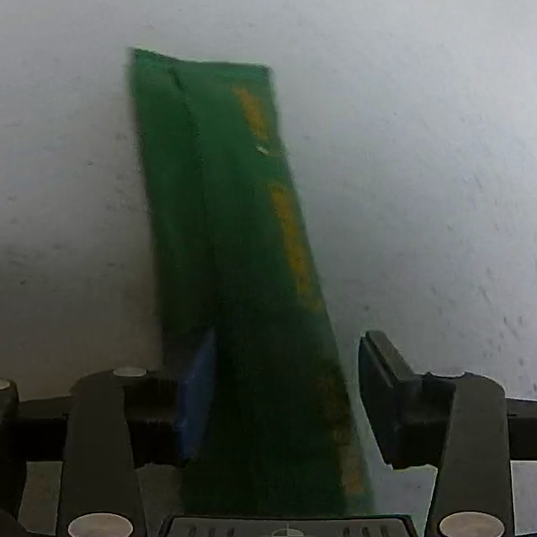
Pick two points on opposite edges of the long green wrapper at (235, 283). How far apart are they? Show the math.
Actual span ≈ 5.0 cm
Opposite edges: (157, 293), (316, 273)
Apparent span = √((316 − 157)² + (293 − 273)²) = 160 px
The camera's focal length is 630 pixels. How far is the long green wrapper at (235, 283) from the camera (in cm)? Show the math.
Distance from the camera = focal length × actual span ÷ apparent span = 630 × 5.0 ÷ 160 = 19.7 cm
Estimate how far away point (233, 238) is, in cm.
19.7
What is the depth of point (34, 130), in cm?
21.5
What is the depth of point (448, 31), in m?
0.306
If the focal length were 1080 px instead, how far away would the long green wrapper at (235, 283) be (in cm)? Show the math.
Distance from the camera = focal length × actual span ÷ apparent span = 1080 × 5.0 ÷ 160 = 33.8 cm
